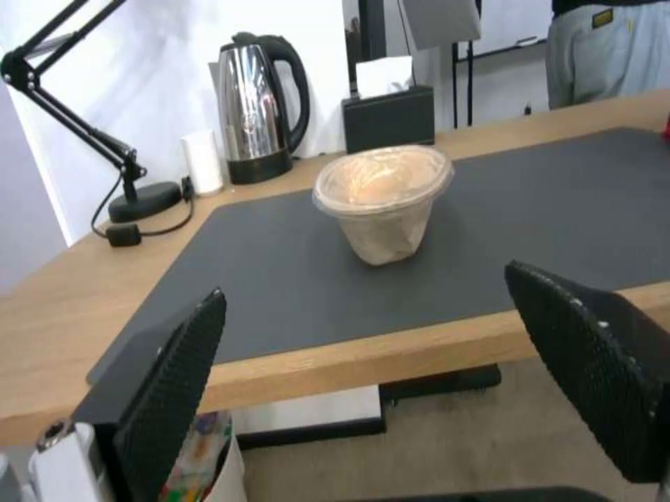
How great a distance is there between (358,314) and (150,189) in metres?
0.630

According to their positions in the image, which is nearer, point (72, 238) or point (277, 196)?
point (277, 196)

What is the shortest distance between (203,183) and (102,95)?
1.221ft

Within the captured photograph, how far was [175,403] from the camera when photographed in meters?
0.085

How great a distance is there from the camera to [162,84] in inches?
32.80

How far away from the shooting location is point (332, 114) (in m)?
0.851

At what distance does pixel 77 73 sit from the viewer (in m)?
0.826

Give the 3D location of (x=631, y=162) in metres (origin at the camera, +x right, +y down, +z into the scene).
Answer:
(0.410, -0.095, 0.466)

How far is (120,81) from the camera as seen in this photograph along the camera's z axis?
830 mm

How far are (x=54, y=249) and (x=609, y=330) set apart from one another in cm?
120.2

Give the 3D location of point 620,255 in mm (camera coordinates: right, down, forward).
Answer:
(252, 0, 297)

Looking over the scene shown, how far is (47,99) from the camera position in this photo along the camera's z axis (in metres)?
0.636

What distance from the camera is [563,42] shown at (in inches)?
44.85

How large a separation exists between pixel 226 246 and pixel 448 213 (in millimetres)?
304

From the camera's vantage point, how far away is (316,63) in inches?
32.20

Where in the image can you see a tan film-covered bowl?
(382, 200)

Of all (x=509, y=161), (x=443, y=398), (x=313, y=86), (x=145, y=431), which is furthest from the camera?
(x=443, y=398)
